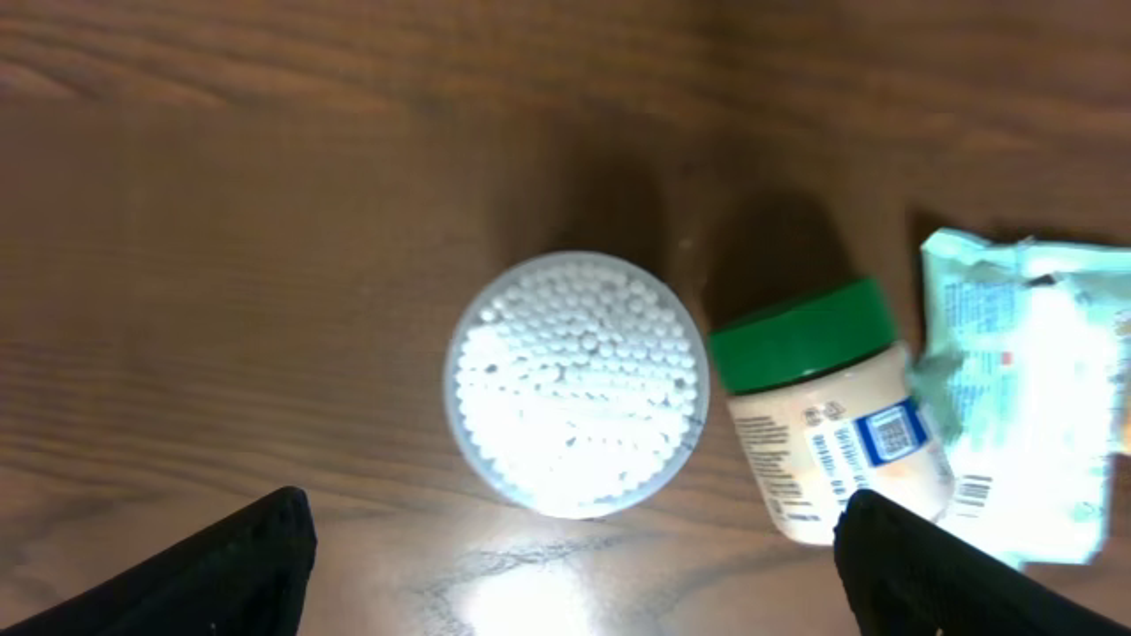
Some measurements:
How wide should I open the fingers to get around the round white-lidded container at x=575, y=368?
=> Roughly 3.2 in.
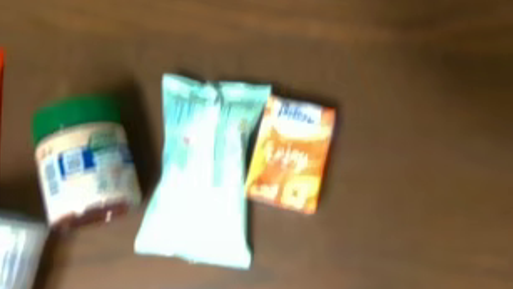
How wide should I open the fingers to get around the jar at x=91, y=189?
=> Roughly 2.5 in.
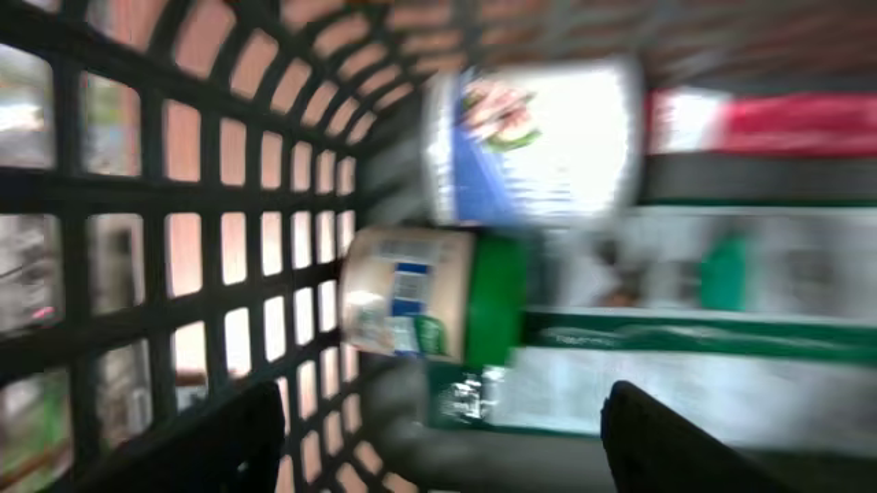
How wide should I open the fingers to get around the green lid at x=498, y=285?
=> Roughly 1.0 in.
